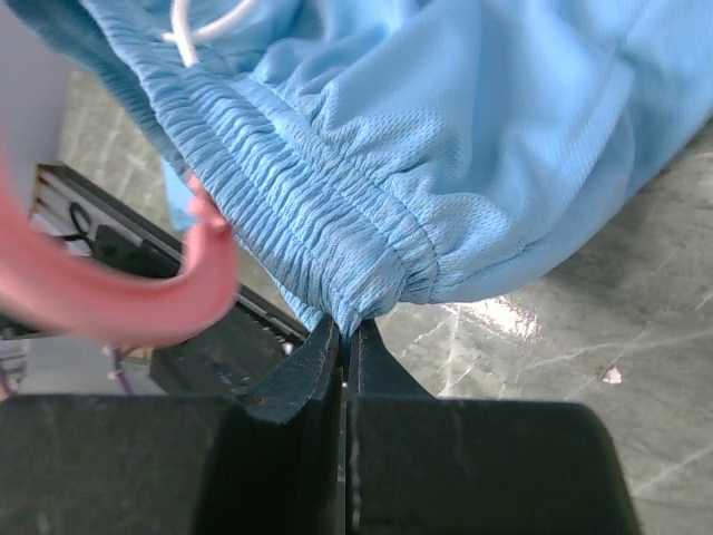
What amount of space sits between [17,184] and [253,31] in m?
0.598

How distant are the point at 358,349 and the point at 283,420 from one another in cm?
6.3

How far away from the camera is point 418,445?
1.23 inches

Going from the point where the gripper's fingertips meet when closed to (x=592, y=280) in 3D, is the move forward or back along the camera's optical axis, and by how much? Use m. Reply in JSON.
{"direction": "forward", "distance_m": 0.073}

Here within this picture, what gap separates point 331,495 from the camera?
0.074 metres

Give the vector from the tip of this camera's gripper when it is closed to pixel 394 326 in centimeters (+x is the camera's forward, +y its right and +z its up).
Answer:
(14.1, 2.5, -2.2)

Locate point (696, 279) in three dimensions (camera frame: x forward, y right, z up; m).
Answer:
(0.198, 0.152, -0.006)

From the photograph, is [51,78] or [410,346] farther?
[51,78]

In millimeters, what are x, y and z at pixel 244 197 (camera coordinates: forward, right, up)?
(140, -39, 22)

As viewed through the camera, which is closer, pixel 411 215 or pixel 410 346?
pixel 411 215

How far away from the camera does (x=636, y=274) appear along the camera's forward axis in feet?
0.694

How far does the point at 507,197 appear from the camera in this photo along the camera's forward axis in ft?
0.474

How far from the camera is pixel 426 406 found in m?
0.033

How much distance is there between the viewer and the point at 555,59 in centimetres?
17.1

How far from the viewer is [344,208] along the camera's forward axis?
5.22 inches

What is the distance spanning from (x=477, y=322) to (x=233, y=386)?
22.8 cm

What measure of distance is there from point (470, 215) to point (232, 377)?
0.309 metres

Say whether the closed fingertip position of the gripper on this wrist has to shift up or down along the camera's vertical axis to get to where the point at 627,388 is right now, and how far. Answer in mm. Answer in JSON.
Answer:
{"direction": "down", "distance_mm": 42}

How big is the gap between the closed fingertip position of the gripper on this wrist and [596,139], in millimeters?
108

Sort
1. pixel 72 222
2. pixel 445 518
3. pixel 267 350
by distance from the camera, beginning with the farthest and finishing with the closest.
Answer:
pixel 72 222 → pixel 267 350 → pixel 445 518

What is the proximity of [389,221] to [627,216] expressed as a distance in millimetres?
148

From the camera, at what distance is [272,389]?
0.262 ft

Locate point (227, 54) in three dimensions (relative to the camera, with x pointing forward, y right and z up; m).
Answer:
(0.180, -0.057, 0.087)

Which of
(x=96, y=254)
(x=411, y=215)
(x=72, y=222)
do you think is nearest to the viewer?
(x=411, y=215)

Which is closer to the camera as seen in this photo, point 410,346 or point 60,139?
point 410,346

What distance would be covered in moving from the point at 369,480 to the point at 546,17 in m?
0.208

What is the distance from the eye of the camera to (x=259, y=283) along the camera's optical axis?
36.4cm
